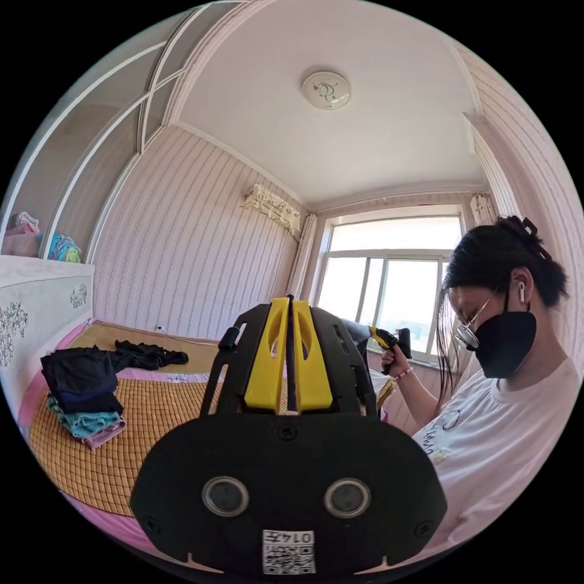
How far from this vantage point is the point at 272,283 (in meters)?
3.059

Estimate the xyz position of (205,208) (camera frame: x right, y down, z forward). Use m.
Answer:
(-1.241, -1.262, 2.030)

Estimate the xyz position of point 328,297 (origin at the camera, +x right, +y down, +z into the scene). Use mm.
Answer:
(656, -17, 3132)

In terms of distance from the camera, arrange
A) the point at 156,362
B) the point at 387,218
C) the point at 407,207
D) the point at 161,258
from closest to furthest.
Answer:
1. the point at 156,362
2. the point at 161,258
3. the point at 407,207
4. the point at 387,218

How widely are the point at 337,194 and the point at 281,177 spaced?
1106 millimetres

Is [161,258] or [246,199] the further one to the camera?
[246,199]

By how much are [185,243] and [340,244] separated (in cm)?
278.9

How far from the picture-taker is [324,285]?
325.5cm

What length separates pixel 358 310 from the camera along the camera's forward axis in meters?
2.737

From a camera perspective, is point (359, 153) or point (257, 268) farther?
point (257, 268)

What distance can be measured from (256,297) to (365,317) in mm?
1846

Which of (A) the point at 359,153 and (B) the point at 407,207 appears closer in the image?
(A) the point at 359,153

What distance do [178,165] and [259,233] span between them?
1691 millimetres

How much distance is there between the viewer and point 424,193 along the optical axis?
1962 millimetres

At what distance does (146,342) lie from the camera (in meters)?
1.356

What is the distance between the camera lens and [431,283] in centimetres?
211.6

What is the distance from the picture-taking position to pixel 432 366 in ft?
5.520

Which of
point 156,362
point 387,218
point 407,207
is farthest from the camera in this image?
point 387,218

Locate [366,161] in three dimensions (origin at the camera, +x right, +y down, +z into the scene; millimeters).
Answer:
(1071, -1998, 1892)

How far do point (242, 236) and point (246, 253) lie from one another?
0.277 m

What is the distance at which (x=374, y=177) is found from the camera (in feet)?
7.135

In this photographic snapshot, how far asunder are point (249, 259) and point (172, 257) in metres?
1.174

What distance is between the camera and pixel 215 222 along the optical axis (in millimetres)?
2179
